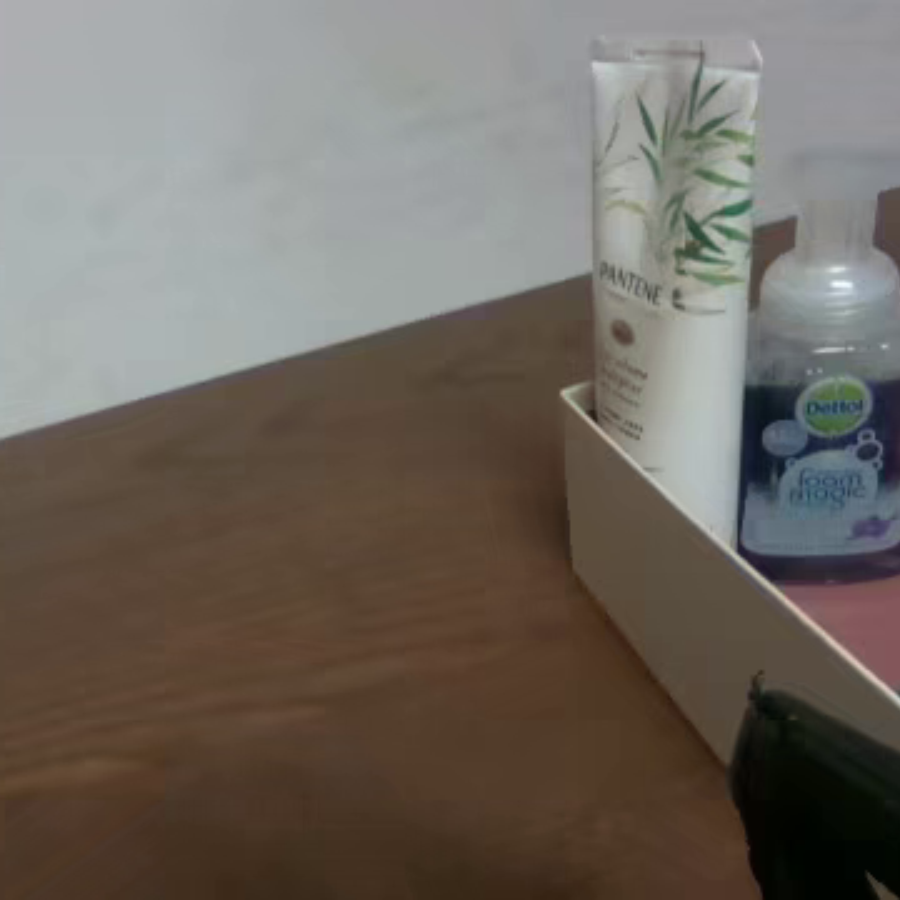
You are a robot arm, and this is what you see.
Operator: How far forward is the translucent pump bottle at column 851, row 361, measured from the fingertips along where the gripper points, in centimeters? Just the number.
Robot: 18.6
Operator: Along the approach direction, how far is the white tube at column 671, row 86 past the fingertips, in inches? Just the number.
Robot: 7.0
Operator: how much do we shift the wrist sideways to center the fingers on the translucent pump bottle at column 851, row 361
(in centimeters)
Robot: right: 17.4
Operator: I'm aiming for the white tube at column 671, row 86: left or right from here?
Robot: right
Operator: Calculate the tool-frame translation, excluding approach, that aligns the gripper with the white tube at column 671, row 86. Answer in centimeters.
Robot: right: 9.5, up: 6.5
